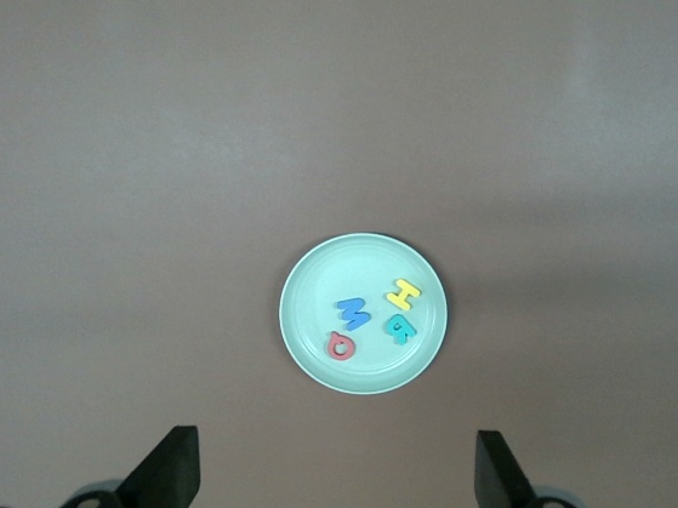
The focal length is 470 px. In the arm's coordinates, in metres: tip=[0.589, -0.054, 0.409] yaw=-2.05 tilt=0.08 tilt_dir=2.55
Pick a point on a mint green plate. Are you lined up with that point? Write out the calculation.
Mint green plate: pixel (352, 266)
Where the gripper would land: (362, 271)
Offset right in the picture ≈ -0.012 m
Offset up in the picture ≈ 0.006 m
Picture right, in the arm's axes = (cos(yaw), sin(yaw)) = (cos(-2.05), sin(-2.05)) = (-0.461, -0.887)
Picture up, in the arm's axes = (-sin(yaw), cos(yaw)) = (0.887, -0.461)
Move = offset right × picture right + offset up × picture up = -0.012 × (-0.461, -0.887) + 0.006 × (0.887, -0.461) = (0.011, 0.008) m
Goal = tip + move = (0.589, -0.054) + (0.011, 0.008) = (0.600, -0.046) m
Length of the move = √(0.011² + 0.008²) = 0.014 m
Lined up (within 0.02 m)? 0.014 < 0.02, so yes
